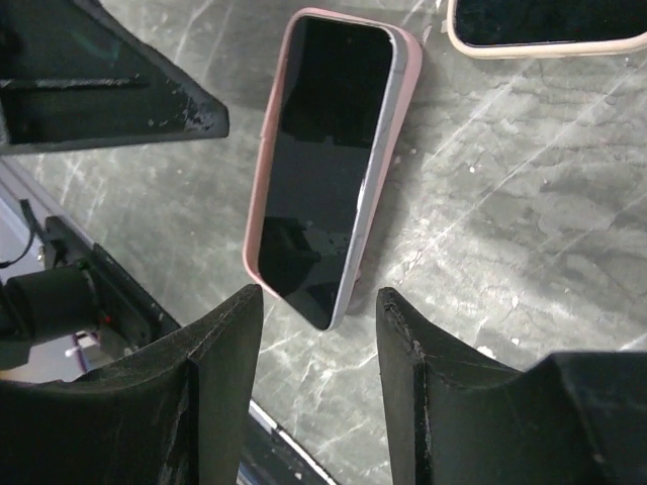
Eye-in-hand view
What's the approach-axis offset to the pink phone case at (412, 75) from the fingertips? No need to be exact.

0.09 m

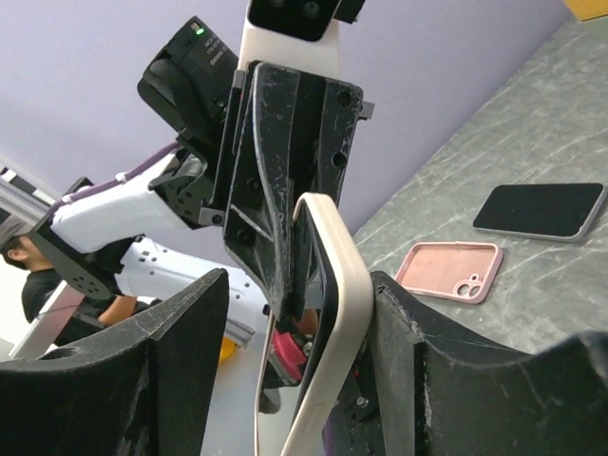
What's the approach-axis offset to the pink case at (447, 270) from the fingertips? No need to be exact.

0.21 m

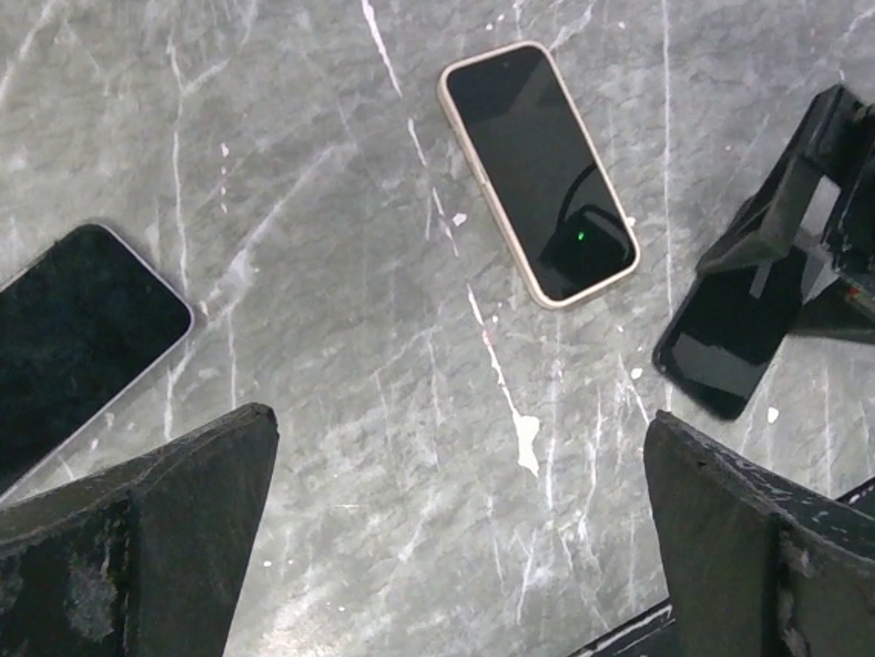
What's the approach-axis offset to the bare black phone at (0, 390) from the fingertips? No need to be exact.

0.08 m

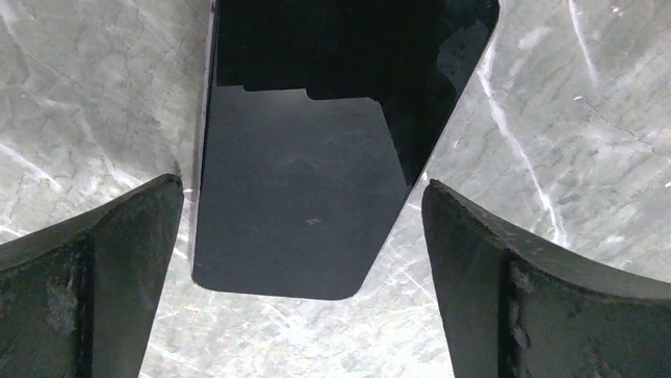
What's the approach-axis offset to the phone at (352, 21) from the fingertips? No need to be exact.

0.01 m

